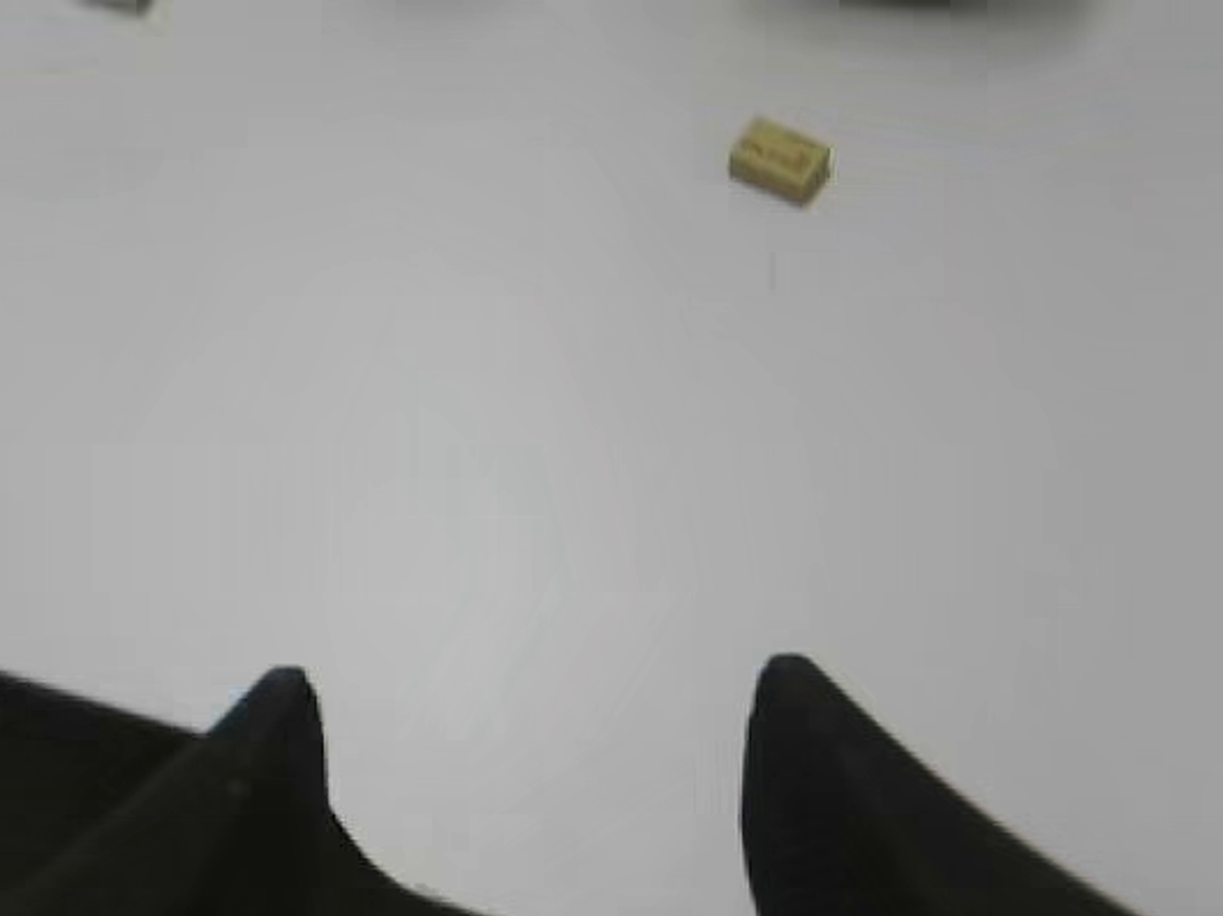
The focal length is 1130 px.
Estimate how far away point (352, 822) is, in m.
0.330
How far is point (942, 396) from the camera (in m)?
0.371
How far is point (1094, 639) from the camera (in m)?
0.330
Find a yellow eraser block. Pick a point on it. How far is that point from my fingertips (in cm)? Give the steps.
Where the fingertips would meet: at (537, 750), depth ~ 12.1 cm
Yellow eraser block: at (771, 160), depth ~ 41.1 cm
Ahead = object depth - fingertip depth = 41.1 - 12.1 = 29.0 cm
Right of the fingertips ~ 8.1 cm
Down from the fingertips ~ -15.2 cm
Straight-line distance = sqrt(ahead**2 + right**2 + down**2) = sqrt(29.0**2 + 8.1**2 + (-15.2)**2) = 33.7 cm
